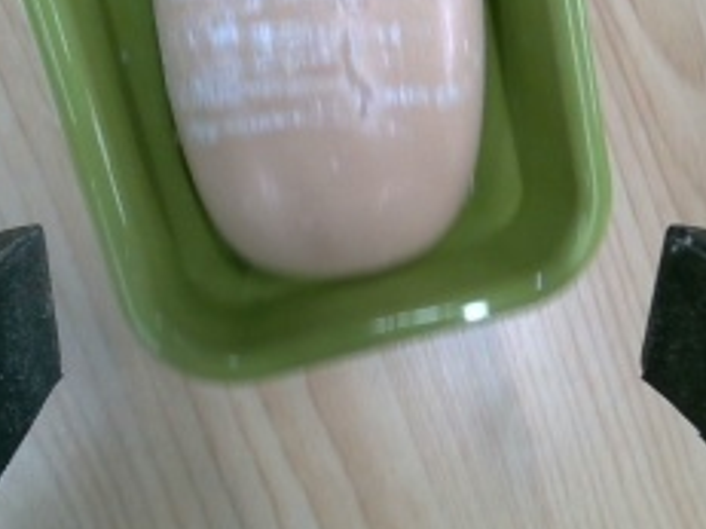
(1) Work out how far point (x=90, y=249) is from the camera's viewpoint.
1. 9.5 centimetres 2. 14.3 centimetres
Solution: 2. 14.3 centimetres
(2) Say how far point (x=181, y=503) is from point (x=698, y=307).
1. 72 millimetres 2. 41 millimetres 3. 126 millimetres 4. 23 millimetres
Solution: 3. 126 millimetres
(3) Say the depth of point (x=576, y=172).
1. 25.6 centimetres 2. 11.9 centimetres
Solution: 2. 11.9 centimetres
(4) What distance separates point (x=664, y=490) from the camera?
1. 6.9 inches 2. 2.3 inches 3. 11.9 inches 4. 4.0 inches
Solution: 1. 6.9 inches
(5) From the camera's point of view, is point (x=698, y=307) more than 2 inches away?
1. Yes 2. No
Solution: 1. Yes
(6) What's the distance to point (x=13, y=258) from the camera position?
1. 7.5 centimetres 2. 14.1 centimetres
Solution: 1. 7.5 centimetres
